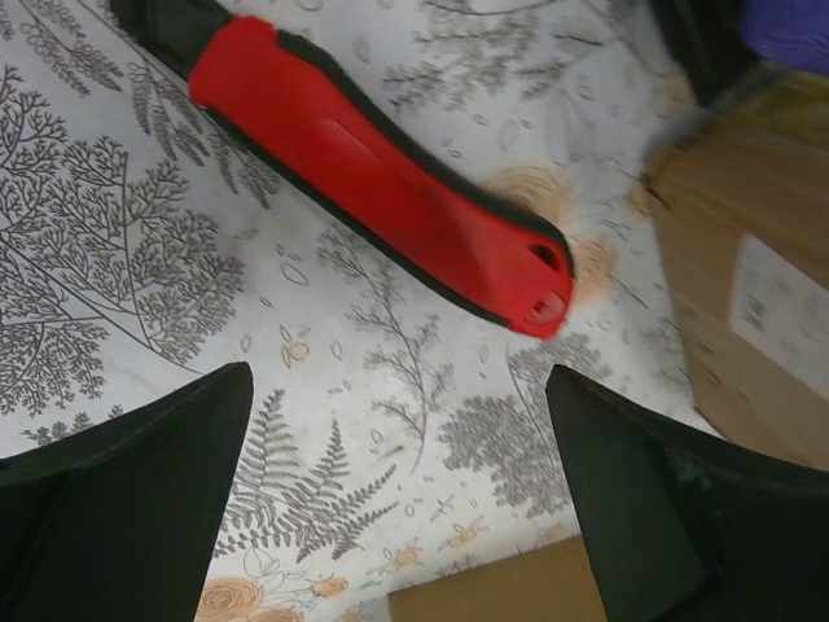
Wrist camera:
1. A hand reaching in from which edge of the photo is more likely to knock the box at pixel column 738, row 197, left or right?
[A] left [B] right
[B] right
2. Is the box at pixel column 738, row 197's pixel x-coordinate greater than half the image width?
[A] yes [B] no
[A] yes
